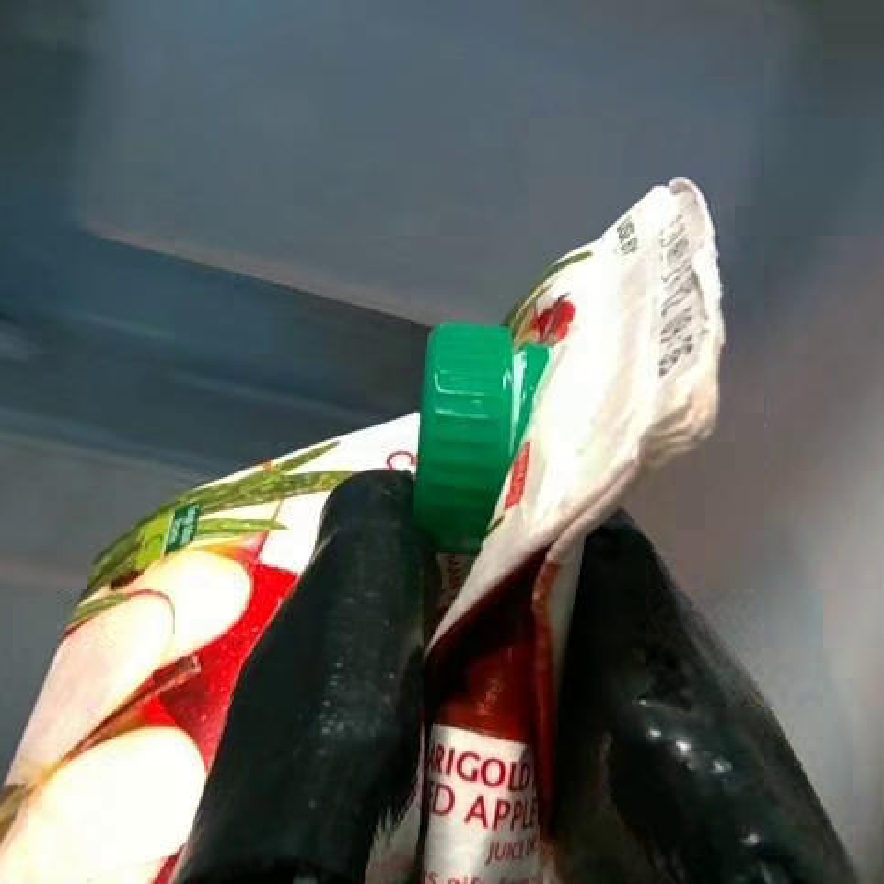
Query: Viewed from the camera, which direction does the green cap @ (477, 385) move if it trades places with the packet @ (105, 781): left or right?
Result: left
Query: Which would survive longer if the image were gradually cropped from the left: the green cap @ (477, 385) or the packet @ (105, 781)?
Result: the green cap
